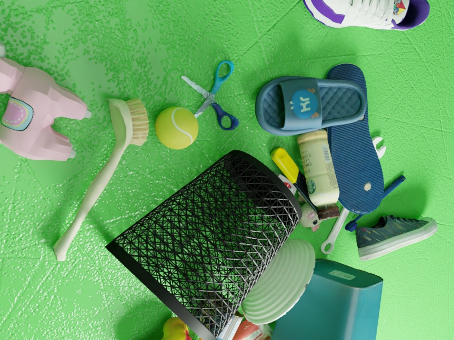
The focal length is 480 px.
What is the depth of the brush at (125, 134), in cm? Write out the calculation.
Opposite edges: (123, 100), (62, 261)
Actual size across the line of sight ≈ 25.4 cm
Size in the image = √((123 - 62)² + (261 - 100)²) = 172 px
Depth = focal length × actual size / size in the image = 480 × 25.4 / 172 = 70.9 cm
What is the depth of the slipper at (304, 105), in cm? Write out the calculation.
Opposite edges: (255, 105), (366, 105)
Actual size across the line of sight ≈ 19.4 cm
Size in the image = 366 - 255 = 111 px
Depth = focal length × actual size / size in the image = 480 × 19.4 / 111 = 83.9 cm
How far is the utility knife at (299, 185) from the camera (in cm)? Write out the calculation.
Opposite edges: (272, 150), (322, 218)
Actual size across the line of sight ≈ 15.7 cm
Size in the image = √((322 - 272)² + (218 - 150)²) = 84 px
Depth = focal length × actual size / size in the image = 480 × 15.7 / 84 = 89.7 cm
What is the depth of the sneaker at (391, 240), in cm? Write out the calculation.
Opposite edges: (358, 251), (436, 221)
Actual size across the line of sight ≈ 18.8 cm
Size in the image = √((436 - 358)² + (251 - 221)²) = 84 px
Depth = focal length × actual size / size in the image = 480 × 18.8 / 84 = 107.4 cm
